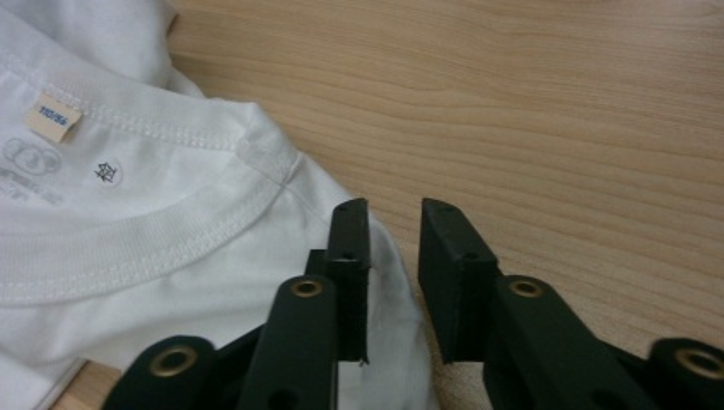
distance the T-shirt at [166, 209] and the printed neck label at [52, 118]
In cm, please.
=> 6.8cm.
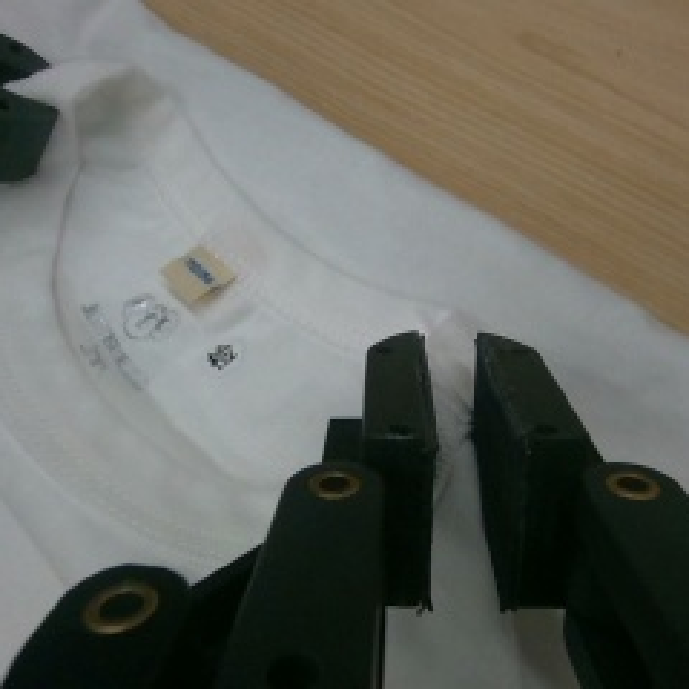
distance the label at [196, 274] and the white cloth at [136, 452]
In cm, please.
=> 4.6cm.
